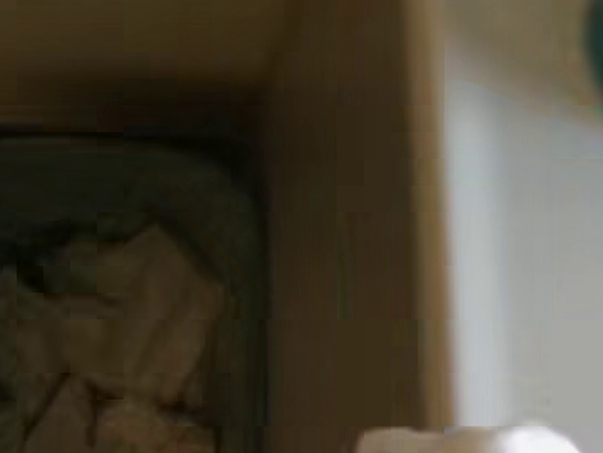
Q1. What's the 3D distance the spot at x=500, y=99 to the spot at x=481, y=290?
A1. I get 62 millimeters.

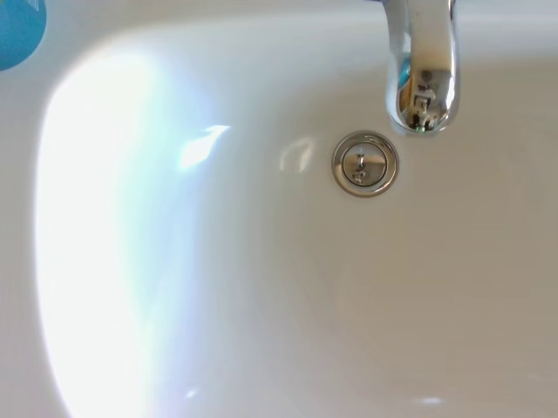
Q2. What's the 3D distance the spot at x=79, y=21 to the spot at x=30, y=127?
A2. I get 64 millimeters.

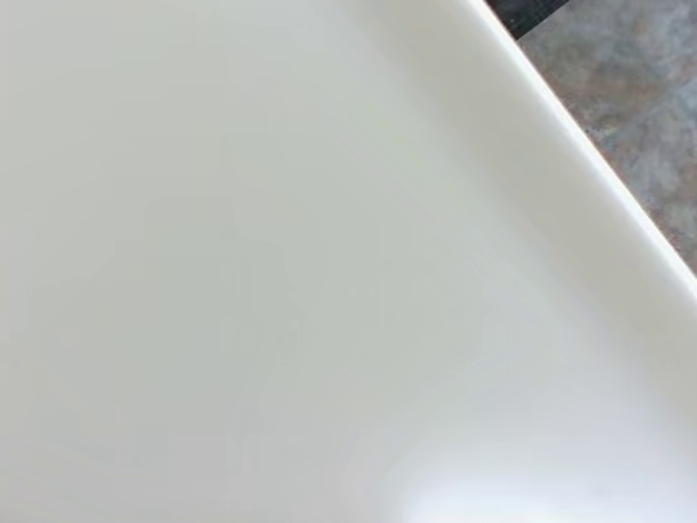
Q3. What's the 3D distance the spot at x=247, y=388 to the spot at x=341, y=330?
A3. I get 17 millimeters.

